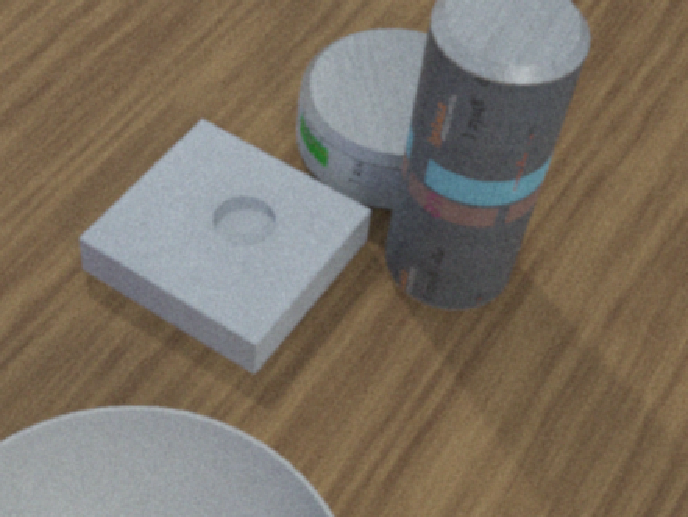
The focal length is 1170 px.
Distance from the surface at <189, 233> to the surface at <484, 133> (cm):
13.4
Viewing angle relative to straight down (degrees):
38
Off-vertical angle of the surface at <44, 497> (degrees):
36
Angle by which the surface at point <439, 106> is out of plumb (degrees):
0
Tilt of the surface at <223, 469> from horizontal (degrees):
67
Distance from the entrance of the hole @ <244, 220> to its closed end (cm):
0.5
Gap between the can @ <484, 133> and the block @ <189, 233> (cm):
0.9
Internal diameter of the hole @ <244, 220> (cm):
2.6
